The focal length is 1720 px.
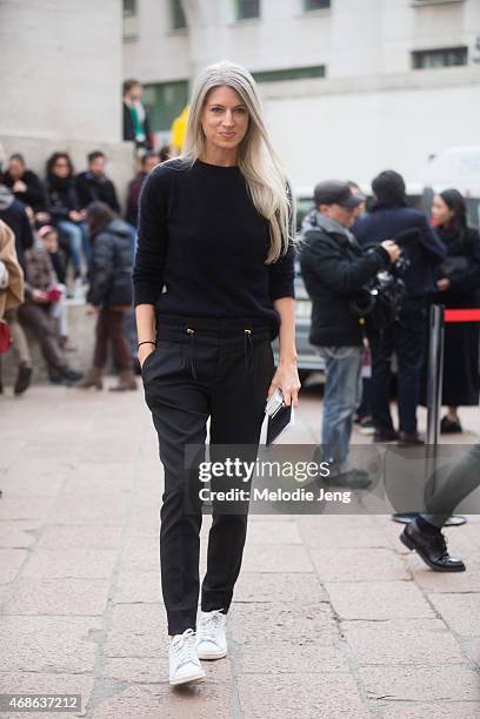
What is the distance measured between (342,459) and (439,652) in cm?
375

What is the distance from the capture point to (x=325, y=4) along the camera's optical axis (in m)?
22.6

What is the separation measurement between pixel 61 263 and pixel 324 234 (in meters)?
8.54

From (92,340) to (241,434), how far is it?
11311mm

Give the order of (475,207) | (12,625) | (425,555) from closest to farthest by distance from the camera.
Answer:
1. (12,625)
2. (425,555)
3. (475,207)

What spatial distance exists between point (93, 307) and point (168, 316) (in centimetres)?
957

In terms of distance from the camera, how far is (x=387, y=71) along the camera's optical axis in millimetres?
21408

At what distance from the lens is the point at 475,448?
689 cm

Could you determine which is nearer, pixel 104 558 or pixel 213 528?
pixel 213 528

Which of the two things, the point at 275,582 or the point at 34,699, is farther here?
the point at 275,582

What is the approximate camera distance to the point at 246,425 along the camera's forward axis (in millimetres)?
5503

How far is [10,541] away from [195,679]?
2770 mm

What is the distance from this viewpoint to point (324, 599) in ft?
21.8

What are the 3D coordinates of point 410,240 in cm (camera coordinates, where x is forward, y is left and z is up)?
(1084, -107, 75)

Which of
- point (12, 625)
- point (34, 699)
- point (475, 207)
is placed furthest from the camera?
point (475, 207)

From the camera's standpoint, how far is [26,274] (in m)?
15.3

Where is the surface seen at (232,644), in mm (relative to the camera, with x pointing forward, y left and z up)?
(5903, 26, -979)

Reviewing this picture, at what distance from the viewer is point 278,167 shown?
5523mm

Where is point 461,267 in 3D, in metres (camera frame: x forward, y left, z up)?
(11.95, -1.54, 0.64)

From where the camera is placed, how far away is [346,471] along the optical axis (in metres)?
9.45

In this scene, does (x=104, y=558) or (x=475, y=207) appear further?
(x=475, y=207)

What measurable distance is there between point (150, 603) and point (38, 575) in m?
0.73

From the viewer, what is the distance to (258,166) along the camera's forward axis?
540 cm
